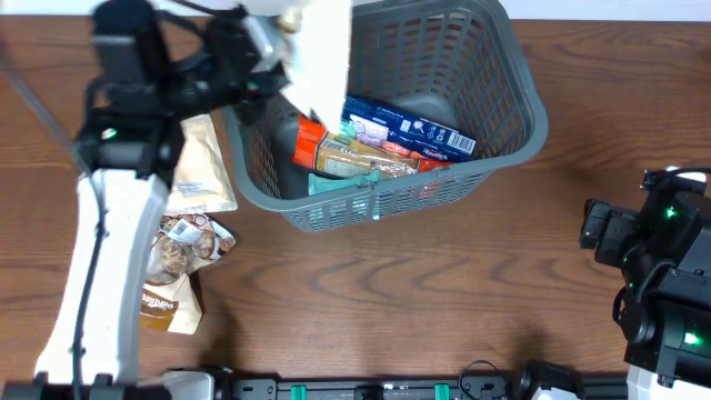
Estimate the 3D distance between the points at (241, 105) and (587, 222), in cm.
43.3
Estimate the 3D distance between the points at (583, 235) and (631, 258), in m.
0.081
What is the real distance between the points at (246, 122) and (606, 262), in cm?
45.5
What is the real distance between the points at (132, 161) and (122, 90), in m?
0.074
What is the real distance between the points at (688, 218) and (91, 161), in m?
0.532
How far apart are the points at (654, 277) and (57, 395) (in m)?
0.550
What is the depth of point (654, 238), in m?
0.487
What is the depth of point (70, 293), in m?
0.405
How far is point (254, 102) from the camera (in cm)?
53.2
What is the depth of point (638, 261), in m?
0.522
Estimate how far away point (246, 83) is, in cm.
53.2
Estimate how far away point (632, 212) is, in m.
0.589
